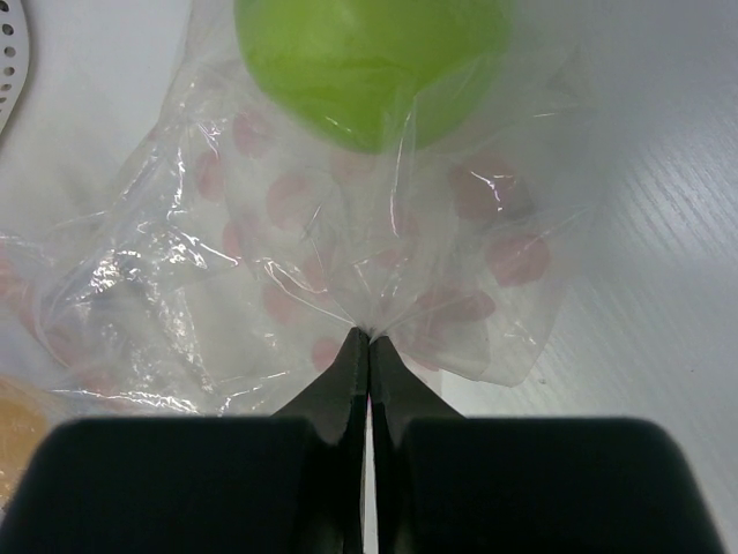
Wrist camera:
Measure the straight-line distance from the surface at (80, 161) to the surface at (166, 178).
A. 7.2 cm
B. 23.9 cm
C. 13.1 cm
A.
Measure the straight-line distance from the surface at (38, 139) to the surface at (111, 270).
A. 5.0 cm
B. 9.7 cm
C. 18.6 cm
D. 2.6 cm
B.
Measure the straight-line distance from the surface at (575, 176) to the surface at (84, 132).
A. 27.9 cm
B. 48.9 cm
A.
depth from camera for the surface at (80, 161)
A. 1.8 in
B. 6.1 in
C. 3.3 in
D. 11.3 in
D.
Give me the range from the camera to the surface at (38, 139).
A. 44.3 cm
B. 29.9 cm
B.
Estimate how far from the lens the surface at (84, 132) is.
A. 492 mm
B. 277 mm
B.
